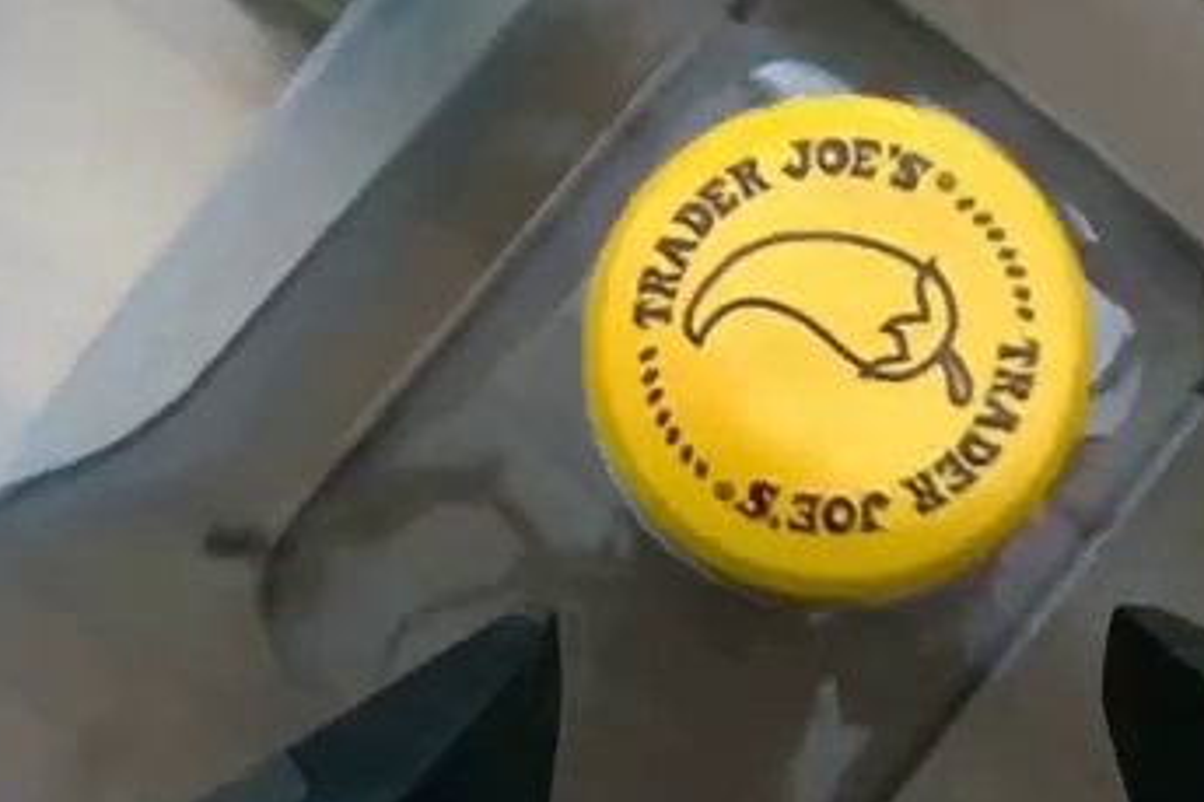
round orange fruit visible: no
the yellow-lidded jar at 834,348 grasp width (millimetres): 49
